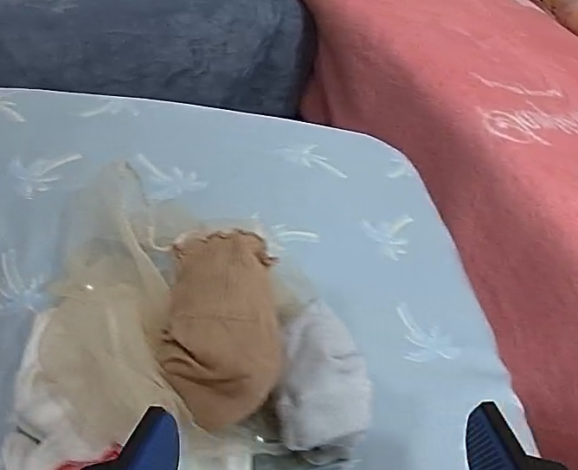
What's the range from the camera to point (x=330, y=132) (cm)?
Close to 46.0 cm.

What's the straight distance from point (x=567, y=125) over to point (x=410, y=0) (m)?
Straight line: 0.264 m.

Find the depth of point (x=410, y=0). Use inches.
The camera is 25.7 in from point (x=410, y=0).

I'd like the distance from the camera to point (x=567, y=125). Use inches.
The camera is 22.3 in from point (x=567, y=125).

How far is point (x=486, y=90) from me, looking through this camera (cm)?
Maybe 52.7 cm.

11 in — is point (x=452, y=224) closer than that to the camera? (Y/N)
N

